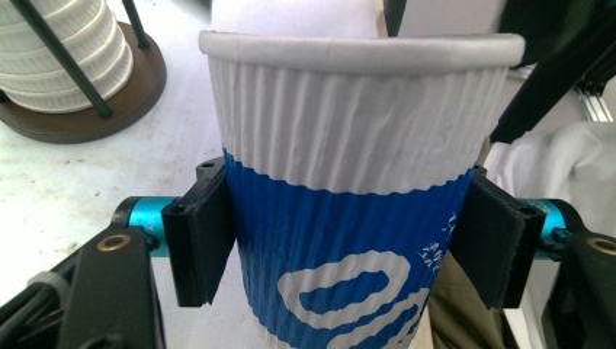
1. The spot at pixel (596, 98) is how far from the cup at (349, 218)? In metres, please.
around 1.81 meters
2. Estimate the depth separation of the spot at pixel (196, 150) relative to the cup at (349, 218). In metres, please.
around 0.14 meters
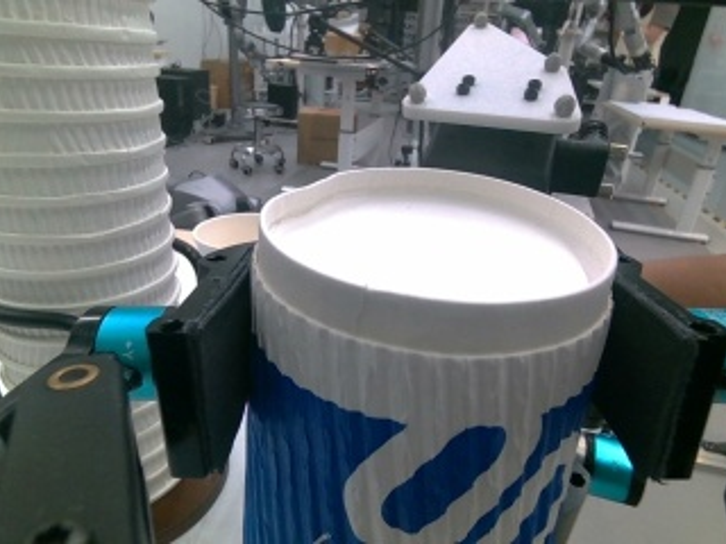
3. The spot at pixel (239, 134) is how far from the cup at (432, 341)? In metres, please.
around 3.94 meters
4. Estimate the depth separation of the spot at pixel (87, 153) relative to the cup at (432, 341). In metres, please.
around 0.11 meters
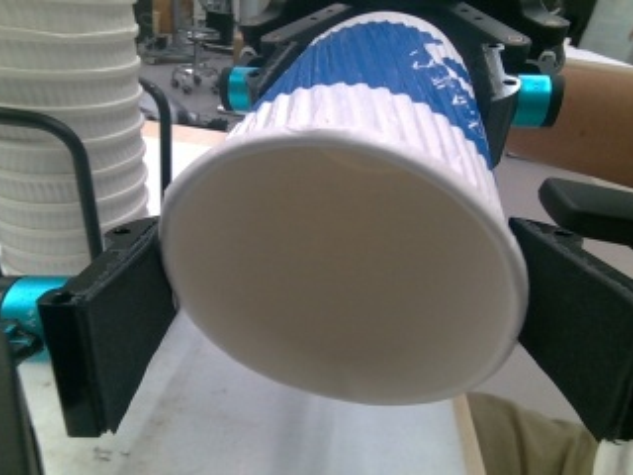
5. The spot at pixel (323, 135) is how far from the spot at pixel (198, 200)? In metres, please.
around 0.03 meters
6. Estimate the depth separation of the spot at pixel (481, 99) relative to the spot at pixel (123, 311). In metres, please.
around 0.04 meters
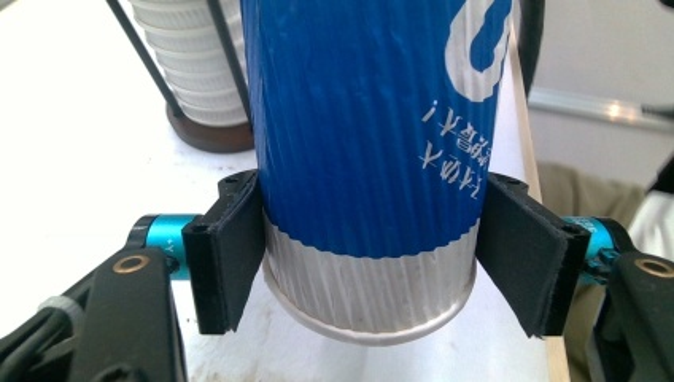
7. The white bottom strip at (369, 282) is how far from the spot at pixel (542, 126)? In metres, please.
around 1.16 meters
